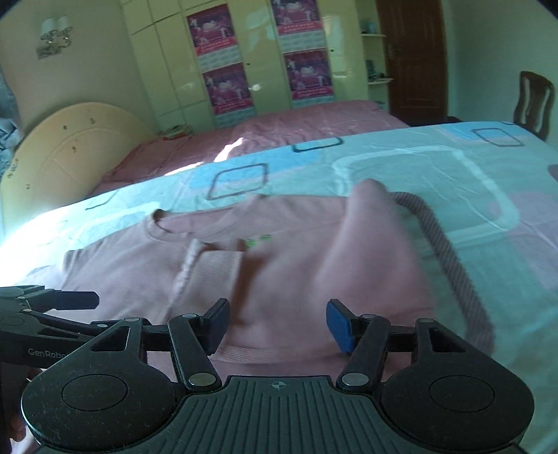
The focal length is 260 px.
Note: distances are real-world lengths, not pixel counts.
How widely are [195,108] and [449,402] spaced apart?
8.702 feet

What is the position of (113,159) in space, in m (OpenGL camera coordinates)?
(-1.218, 0.603, -1.577)

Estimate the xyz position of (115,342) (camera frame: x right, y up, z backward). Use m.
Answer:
(-0.056, -0.034, -0.072)

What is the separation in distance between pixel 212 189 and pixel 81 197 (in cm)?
138.7

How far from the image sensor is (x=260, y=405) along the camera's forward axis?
0.05m

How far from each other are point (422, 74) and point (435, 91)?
280 millimetres

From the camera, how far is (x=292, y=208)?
1.118 feet

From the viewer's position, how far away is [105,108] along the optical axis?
1.44 metres

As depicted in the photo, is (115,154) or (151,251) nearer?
(151,251)

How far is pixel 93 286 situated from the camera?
311 mm

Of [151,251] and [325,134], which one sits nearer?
[151,251]

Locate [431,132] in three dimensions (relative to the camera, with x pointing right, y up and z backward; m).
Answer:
(0.326, 0.233, -0.452)

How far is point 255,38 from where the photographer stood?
174.6 centimetres

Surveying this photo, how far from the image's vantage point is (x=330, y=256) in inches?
10.33

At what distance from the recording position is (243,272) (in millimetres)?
276

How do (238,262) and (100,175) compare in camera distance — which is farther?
(100,175)

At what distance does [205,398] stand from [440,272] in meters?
0.24

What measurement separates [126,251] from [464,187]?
51.3 centimetres

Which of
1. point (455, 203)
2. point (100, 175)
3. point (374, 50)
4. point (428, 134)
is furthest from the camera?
point (374, 50)

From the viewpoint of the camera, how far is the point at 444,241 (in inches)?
9.56

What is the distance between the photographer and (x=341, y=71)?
1937 millimetres

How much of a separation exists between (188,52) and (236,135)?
48.79 inches

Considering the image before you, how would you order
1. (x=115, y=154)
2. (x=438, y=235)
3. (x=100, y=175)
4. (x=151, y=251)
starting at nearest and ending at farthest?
(x=438, y=235), (x=151, y=251), (x=100, y=175), (x=115, y=154)
